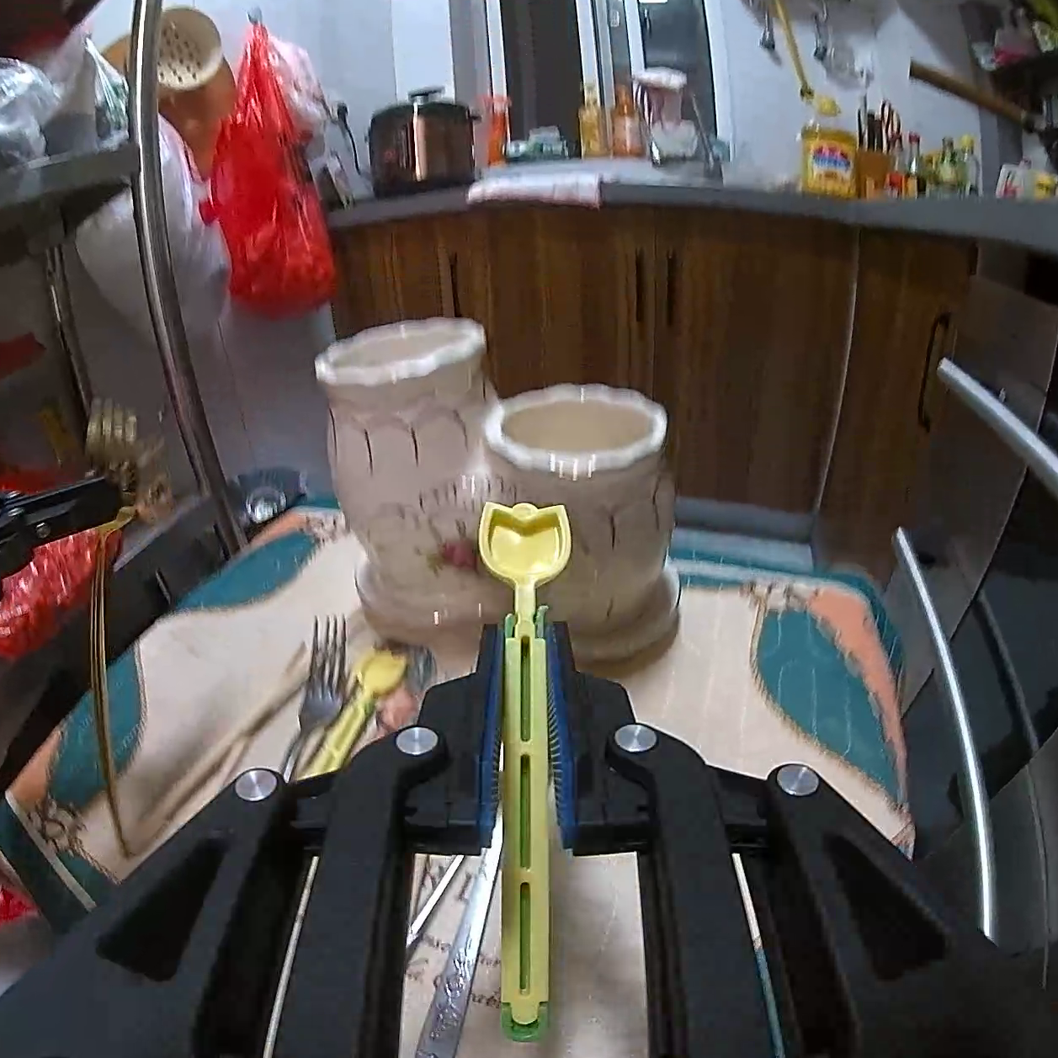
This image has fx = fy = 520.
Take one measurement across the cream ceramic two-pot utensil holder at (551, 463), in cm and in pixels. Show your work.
Actual size: about 14.0 cm
Edge pixels: (570, 385), (600, 659)
Size in the image = sqrt((600 - 570)^2 + (659 - 385)^2) = 276 px
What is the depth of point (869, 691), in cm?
21.8
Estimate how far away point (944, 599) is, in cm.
41.8
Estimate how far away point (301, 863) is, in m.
0.062
